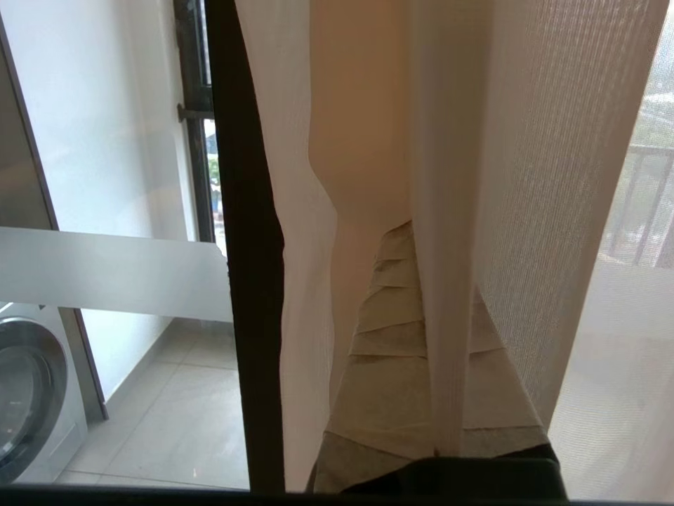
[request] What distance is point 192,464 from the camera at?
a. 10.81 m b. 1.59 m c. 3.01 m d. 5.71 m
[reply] b.
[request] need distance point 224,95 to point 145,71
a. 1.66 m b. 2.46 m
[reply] a.
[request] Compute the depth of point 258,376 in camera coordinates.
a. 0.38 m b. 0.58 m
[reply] a.
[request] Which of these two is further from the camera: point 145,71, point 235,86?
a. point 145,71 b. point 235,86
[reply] a.
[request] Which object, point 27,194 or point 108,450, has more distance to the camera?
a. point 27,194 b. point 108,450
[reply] b.
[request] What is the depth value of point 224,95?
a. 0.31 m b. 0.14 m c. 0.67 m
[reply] a.
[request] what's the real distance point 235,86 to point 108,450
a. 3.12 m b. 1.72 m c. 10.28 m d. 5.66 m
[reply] b.
